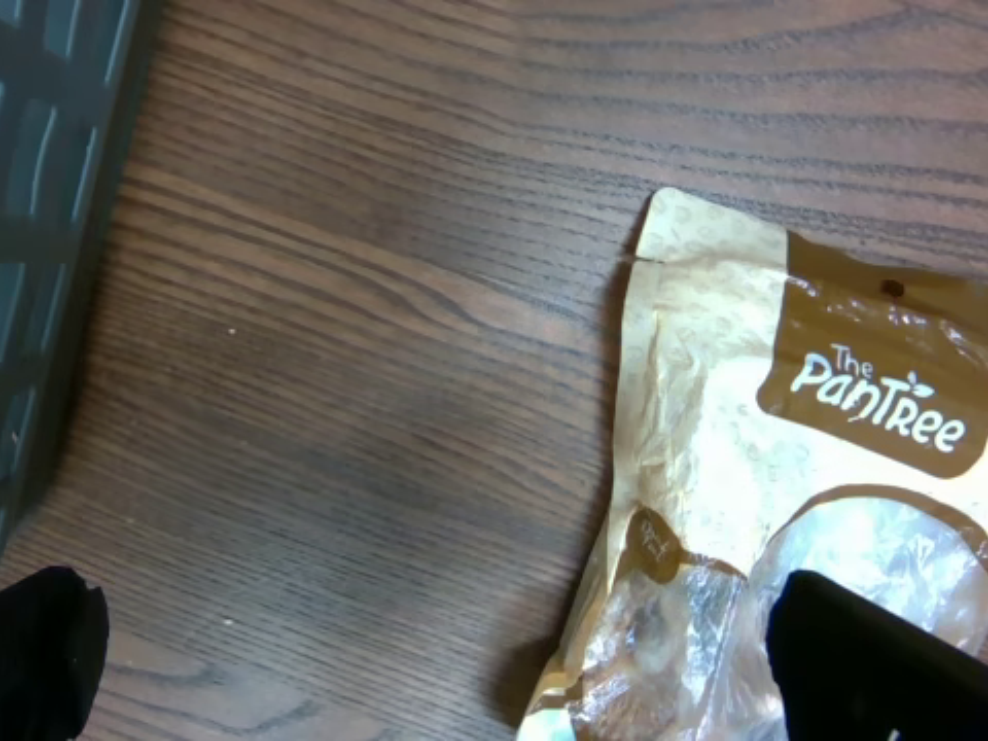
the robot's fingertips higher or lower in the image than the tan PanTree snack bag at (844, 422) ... lower
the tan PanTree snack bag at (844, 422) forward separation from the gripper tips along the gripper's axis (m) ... 0.098
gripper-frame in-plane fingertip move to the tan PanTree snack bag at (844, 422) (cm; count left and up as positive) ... [-12.7, -2.7]
